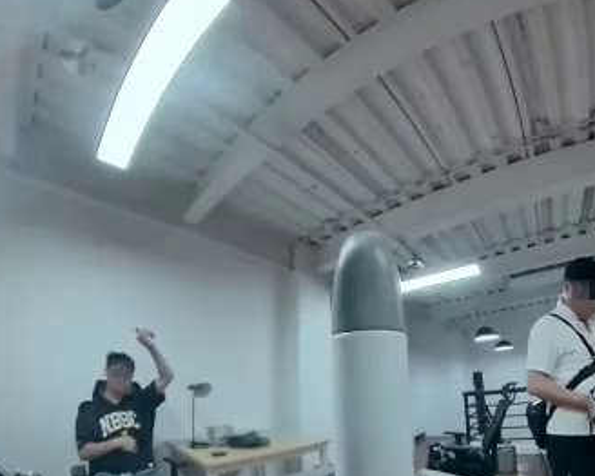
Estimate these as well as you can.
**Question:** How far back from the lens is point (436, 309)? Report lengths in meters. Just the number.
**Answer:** 7.6

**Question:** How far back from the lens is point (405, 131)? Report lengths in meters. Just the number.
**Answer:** 3.1

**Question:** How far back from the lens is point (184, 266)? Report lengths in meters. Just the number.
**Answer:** 4.1

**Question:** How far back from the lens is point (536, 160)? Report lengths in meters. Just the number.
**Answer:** 2.8

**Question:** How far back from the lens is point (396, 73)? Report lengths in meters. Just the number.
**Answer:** 2.6

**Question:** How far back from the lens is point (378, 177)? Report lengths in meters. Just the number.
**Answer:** 3.9

